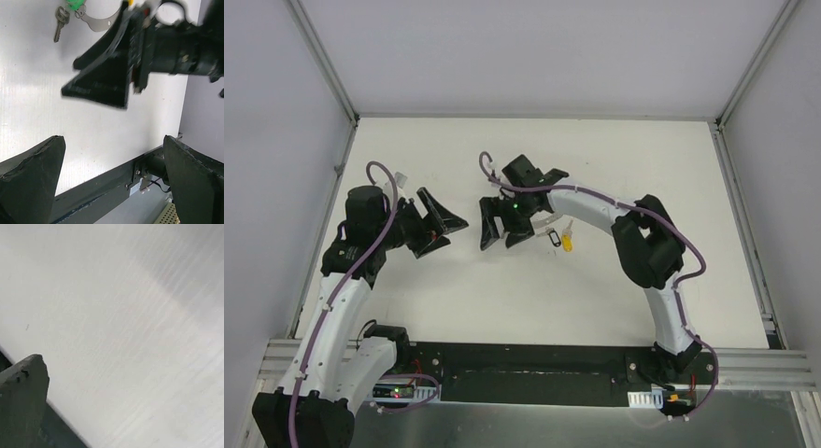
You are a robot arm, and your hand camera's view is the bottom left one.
Q1. camera to point (118, 341) distance pls
A1. 0.245 m

Q2. How far from the camera would you say point (111, 266) is?
A2. 0.214 m

Q3. At what distance from the camera does point (39, 258) appear?
A3. 0.258 m

Q4. What's the camera's distance to point (170, 358)?
A4. 0.220 m

